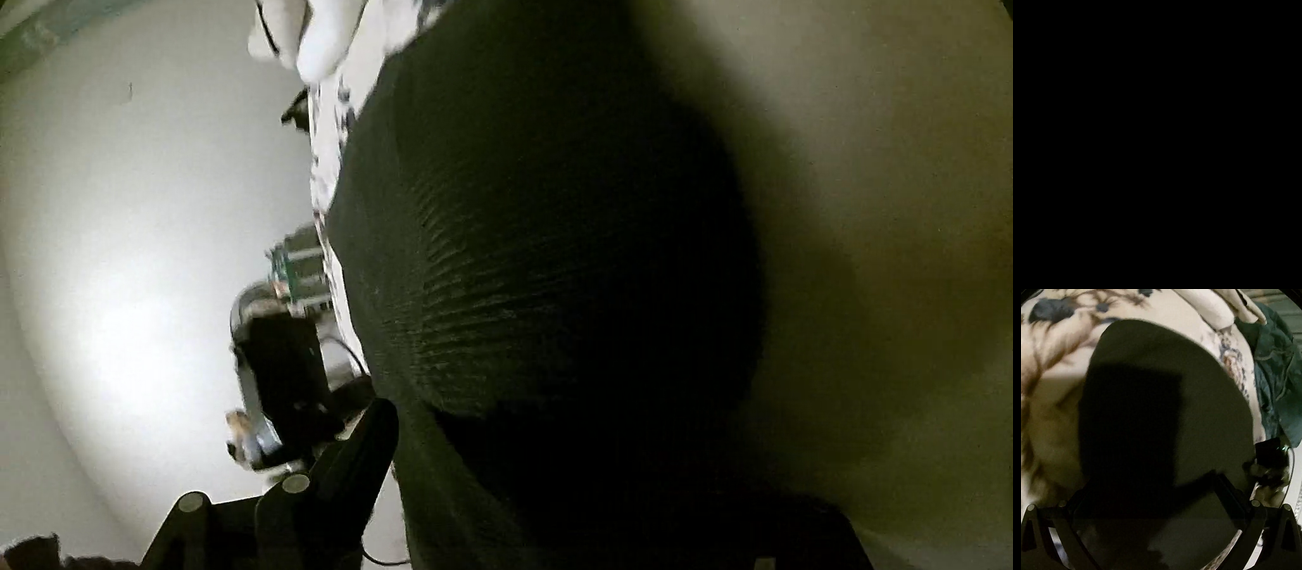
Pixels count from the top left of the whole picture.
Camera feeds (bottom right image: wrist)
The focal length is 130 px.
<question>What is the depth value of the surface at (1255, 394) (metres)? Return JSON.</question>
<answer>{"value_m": 0.425}</answer>
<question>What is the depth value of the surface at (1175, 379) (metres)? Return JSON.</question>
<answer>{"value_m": 0.126}</answer>
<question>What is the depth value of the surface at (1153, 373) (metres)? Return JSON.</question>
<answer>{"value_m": 0.116}</answer>
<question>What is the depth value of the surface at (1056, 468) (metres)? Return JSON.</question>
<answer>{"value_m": 0.087}</answer>
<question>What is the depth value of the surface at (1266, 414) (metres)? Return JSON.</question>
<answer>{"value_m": 0.467}</answer>
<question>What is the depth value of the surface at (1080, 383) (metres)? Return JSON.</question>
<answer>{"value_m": 0.101}</answer>
